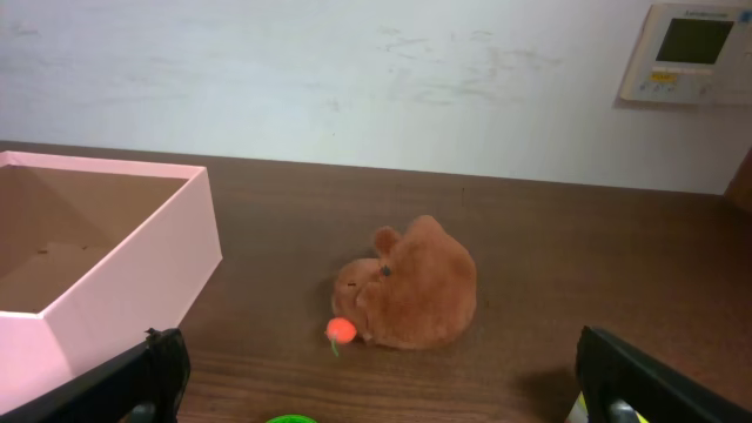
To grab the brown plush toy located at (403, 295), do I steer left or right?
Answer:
right
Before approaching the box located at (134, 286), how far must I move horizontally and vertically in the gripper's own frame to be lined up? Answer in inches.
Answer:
6.2 inches to the left, 3.1 inches down
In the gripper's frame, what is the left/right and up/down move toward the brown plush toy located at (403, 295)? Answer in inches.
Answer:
0.9 inches to the right, 4.0 inches down
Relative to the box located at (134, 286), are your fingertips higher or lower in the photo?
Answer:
lower
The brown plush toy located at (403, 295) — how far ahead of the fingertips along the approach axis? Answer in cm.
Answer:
about 15.5 centimetres
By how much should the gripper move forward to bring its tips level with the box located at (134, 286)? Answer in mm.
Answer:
about 134 millimetres
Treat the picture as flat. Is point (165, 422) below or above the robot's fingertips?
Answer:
below
